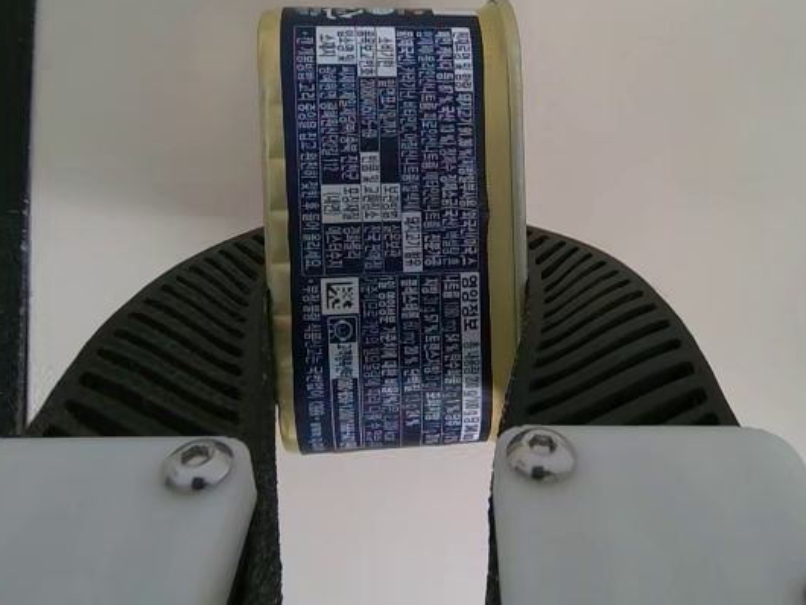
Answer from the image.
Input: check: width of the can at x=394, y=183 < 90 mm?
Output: yes
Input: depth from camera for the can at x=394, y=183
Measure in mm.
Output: I'd estimate 104 mm.
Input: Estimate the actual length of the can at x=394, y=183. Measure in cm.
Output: 7.8 cm end to end.
